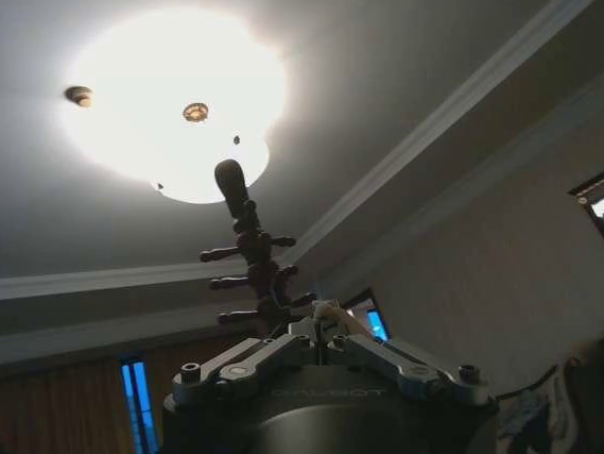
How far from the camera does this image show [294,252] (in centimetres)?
434.6

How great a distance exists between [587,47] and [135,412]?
17.618 ft

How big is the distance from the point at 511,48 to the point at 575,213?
1.438 m

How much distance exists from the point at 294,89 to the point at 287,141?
476 mm

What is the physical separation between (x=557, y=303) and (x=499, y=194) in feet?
3.325

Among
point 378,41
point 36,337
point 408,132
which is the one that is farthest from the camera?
point 36,337

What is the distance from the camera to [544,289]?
3.383 metres

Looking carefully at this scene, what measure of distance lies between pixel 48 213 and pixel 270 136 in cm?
151.0

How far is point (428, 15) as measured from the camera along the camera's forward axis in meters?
2.123

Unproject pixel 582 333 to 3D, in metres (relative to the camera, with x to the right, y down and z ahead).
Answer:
(2.145, 0.814, 3.171)

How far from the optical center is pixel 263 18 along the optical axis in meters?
1.826

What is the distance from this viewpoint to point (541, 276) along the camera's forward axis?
3396mm

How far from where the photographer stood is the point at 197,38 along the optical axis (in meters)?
1.810

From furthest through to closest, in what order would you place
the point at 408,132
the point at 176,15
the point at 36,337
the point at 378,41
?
1. the point at 36,337
2. the point at 408,132
3. the point at 378,41
4. the point at 176,15

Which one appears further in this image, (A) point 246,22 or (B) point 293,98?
(B) point 293,98

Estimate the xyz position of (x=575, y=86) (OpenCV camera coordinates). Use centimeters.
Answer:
(196.6, -100.8, 300.2)

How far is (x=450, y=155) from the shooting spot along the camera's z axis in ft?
10.994

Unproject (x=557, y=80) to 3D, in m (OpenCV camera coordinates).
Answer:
(1.742, -1.000, 2.847)

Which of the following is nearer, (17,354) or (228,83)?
(228,83)

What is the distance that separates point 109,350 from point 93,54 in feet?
12.015

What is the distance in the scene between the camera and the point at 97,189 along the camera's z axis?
256.9 cm

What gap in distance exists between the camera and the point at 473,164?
11.918 ft

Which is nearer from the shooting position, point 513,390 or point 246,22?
point 246,22
